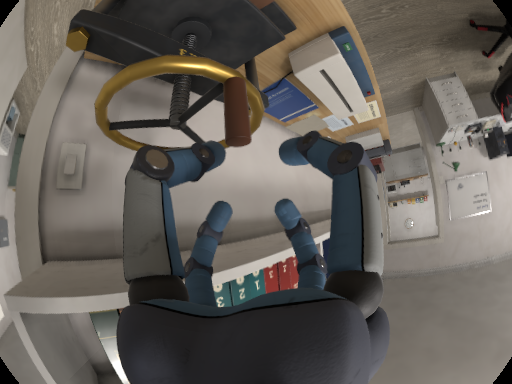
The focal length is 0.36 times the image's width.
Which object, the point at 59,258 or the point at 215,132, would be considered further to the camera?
the point at 215,132

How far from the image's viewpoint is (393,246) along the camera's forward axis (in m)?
2.216

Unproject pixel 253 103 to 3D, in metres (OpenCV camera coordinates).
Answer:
(-0.003, -0.100, 0.191)

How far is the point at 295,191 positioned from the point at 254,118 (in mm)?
792

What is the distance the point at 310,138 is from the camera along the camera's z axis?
95 millimetres

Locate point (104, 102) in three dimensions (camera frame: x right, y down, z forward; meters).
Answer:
(-0.158, -0.094, 0.129)

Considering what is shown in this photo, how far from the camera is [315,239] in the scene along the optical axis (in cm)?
52.6

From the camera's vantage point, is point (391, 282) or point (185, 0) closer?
point (185, 0)

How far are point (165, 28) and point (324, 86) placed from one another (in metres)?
0.473

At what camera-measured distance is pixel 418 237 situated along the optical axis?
3756mm

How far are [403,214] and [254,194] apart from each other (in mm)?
5569

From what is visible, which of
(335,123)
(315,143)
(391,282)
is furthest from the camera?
(391,282)

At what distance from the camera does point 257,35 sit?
0.290m

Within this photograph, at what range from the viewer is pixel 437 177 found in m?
1.758

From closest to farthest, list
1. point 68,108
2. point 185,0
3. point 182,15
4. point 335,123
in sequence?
point 185,0 < point 182,15 < point 68,108 < point 335,123

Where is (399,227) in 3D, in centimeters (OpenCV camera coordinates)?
(426.2, 105.4, 422.0)

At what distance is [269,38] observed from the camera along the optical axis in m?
0.300

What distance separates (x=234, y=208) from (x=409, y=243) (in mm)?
2878

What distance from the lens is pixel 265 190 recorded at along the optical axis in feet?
2.620

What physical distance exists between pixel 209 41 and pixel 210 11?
0.068 metres

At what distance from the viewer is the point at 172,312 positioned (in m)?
0.033

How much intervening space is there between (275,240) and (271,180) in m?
0.335

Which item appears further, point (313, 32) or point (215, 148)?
point (313, 32)
